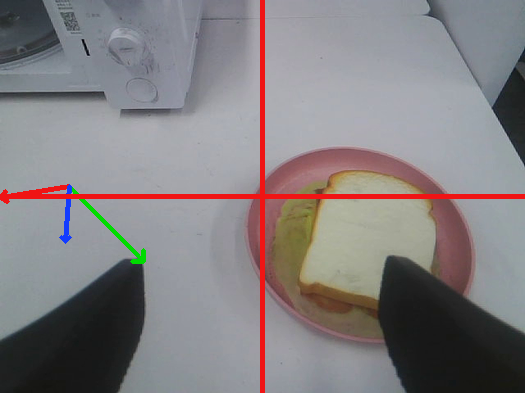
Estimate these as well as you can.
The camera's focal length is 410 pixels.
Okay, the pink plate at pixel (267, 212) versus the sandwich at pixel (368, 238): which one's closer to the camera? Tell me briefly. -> The sandwich is closest.
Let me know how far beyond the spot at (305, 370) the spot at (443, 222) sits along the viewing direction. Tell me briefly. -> My estimate is 3 inches.
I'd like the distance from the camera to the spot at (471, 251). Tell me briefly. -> It's about 15 inches away.
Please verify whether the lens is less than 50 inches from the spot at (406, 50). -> yes
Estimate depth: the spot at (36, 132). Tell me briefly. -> Close to 20 inches.
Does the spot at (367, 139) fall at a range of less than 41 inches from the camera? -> yes
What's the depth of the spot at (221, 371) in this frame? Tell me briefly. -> Approximately 13 inches.
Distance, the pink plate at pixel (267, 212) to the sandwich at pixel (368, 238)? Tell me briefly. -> Estimated: 4 inches.
